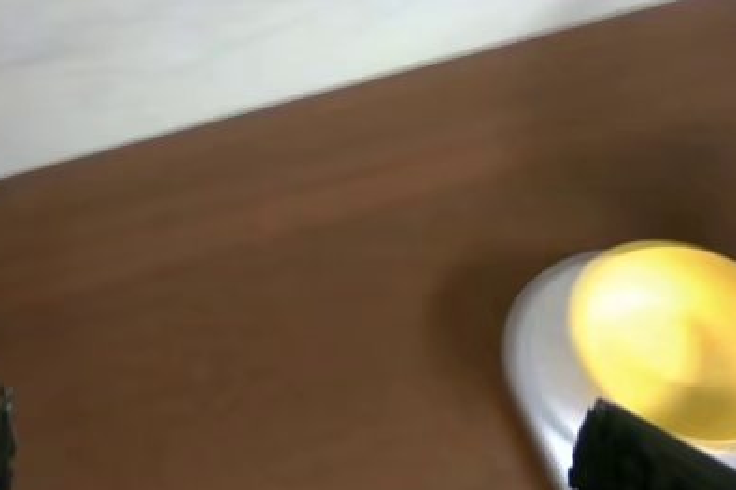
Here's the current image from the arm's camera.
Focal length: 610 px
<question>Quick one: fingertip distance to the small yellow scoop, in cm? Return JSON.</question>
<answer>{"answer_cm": 37.0}</answer>
